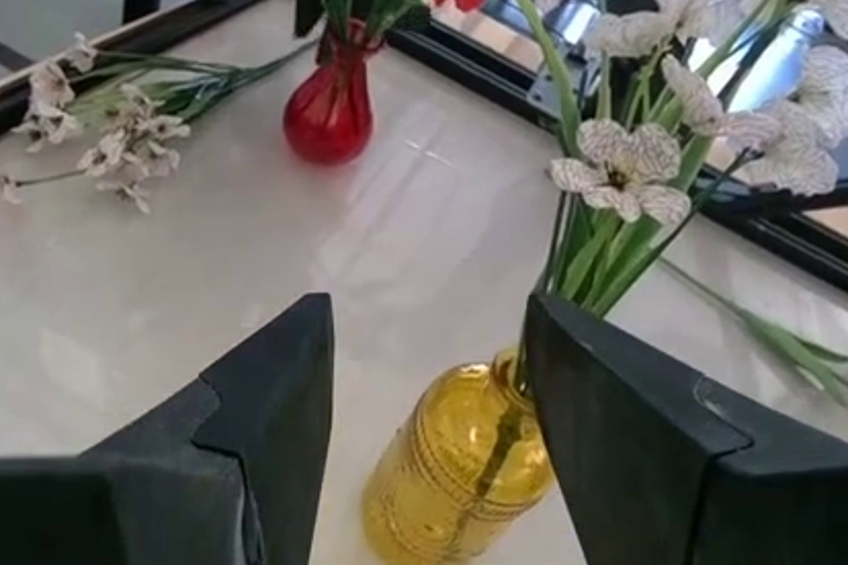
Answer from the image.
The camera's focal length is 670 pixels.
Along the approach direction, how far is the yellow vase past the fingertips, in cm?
12.0
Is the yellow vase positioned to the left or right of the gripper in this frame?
right
